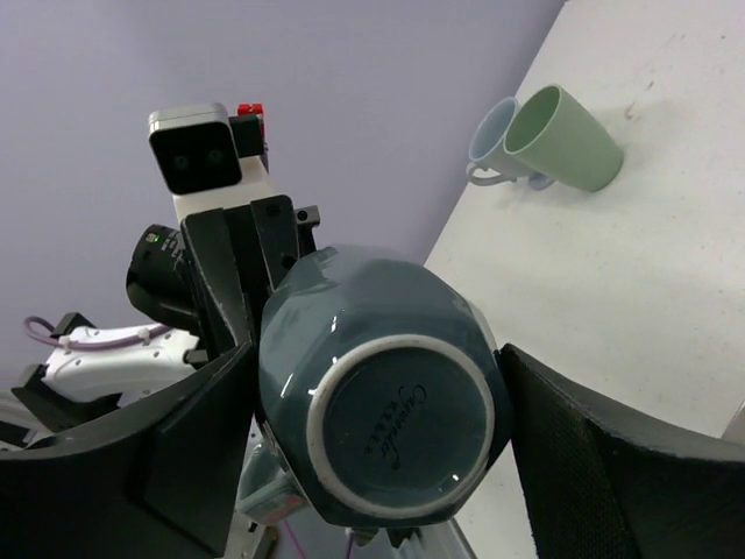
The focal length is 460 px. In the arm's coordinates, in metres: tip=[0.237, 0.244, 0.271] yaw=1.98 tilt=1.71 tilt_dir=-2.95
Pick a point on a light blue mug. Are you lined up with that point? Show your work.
Light blue mug: at (487, 154)
Going straight down, the gripper lands at: (377, 341)
Offset right in the picture ≈ -0.003 m
Offset up in the picture ≈ 0.418 m
Picture right, in the arm's axes = (cos(yaw), sin(yaw)) = (cos(1.98), sin(1.98)) = (-0.398, 0.917)
Picture up, in the arm's axes = (-sin(yaw), cos(yaw)) = (-0.917, -0.398)
Move = offset right * picture right + offset up * picture up = -0.003 * (-0.398, 0.917) + 0.418 * (-0.917, -0.398) = (-0.382, -0.169) m
New position = tip + move = (0.237, 0.244) + (-0.382, -0.169) = (-0.145, 0.075) m
Distance to move = sqrt((-0.382)^2 + (-0.169)^2) = 0.418 m
Lined up (within 0.02 m)? 0.418 >= 0.02, so no
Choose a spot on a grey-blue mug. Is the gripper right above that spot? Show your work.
Grey-blue mug: at (387, 422)
Going straight down, the gripper lands at: (377, 341)
Offset right in the picture ≈ 0.016 m
Offset up in the picture ≈ -0.045 m
Picture right, in the arm's axes = (cos(yaw), sin(yaw)) = (cos(1.98), sin(1.98)) = (-0.398, 0.917)
Picture up, in the arm's axes = (-sin(yaw), cos(yaw)) = (-0.917, -0.398)
Move = offset right * picture right + offset up * picture up = 0.016 * (-0.398, 0.917) + (-0.045) * (-0.917, -0.398) = (0.035, 0.033) m
New position = tip + move = (0.237, 0.244) + (0.035, 0.033) = (0.272, 0.277) m
Distance to move = sqrt(0.035^2 + 0.033^2) = 0.048 m
Lined up (within 0.02 m)? 0.048 >= 0.02, so no
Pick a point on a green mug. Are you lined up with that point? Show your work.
Green mug: at (554, 136)
Going straight down, the gripper lands at: (377, 341)
Offset right in the picture ≈ 0.060 m
Offset up in the picture ≈ 0.323 m
Picture right, in the arm's axes = (cos(yaw), sin(yaw)) = (cos(1.98), sin(1.98)) = (-0.398, 0.917)
Picture up, in the arm's axes = (-sin(yaw), cos(yaw)) = (-0.917, -0.398)
Move = offset right * picture right + offset up * picture up = 0.060 * (-0.398, 0.917) + 0.323 * (-0.917, -0.398) = (-0.320, -0.074) m
New position = tip + move = (0.237, 0.244) + (-0.320, -0.074) = (-0.083, 0.170) m
Distance to move = sqrt((-0.320)^2 + (-0.074)^2) = 0.328 m
Lined up (within 0.02 m)? 0.328 >= 0.02, so no
